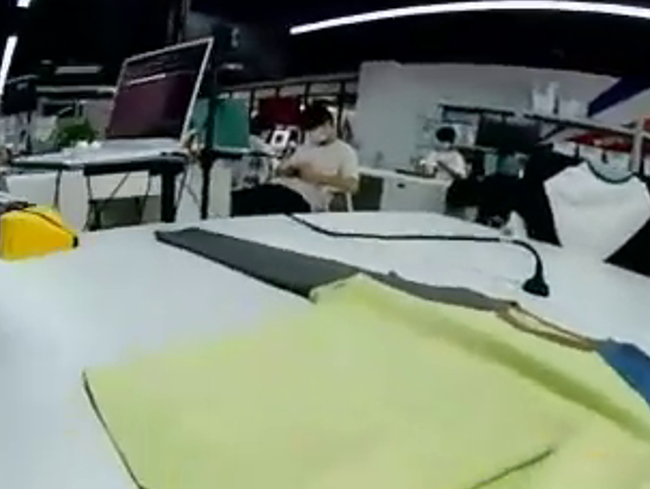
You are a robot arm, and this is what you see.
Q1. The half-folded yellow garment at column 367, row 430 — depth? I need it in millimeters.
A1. 211

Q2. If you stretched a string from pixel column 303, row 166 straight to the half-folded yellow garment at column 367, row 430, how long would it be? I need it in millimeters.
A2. 2656

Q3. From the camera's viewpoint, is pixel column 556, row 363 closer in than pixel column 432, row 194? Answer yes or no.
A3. Yes

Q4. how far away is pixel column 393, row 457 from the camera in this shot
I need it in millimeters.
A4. 190

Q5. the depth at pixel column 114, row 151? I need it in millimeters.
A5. 798

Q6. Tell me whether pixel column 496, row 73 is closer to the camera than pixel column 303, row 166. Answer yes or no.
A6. No

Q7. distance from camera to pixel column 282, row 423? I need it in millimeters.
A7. 210

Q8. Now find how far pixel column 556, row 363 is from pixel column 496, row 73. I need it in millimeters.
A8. 5999

